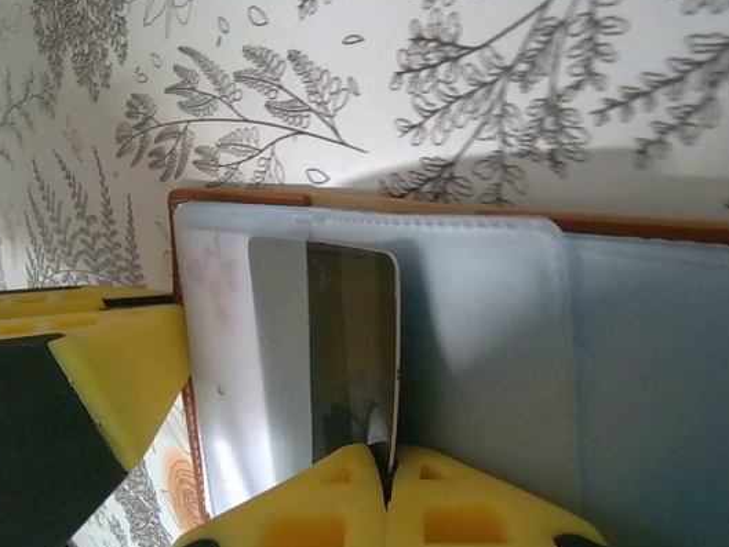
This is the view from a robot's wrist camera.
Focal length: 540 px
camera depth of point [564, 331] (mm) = 83
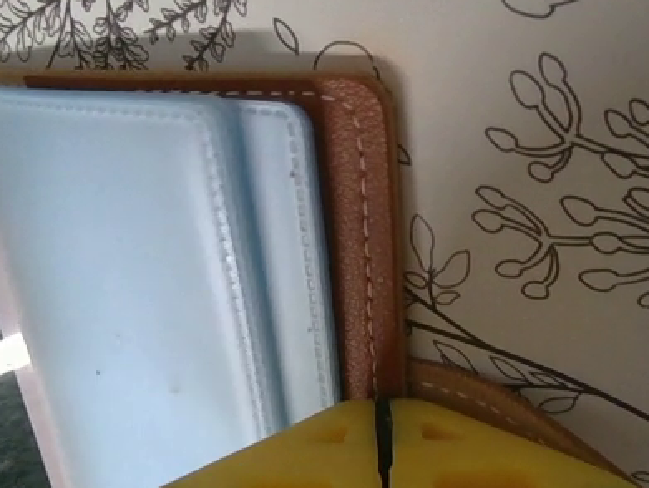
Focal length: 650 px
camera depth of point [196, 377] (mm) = 105
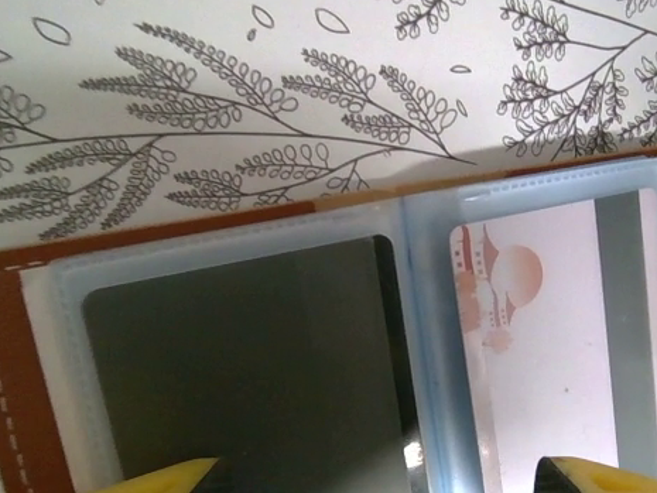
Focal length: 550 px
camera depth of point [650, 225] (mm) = 122
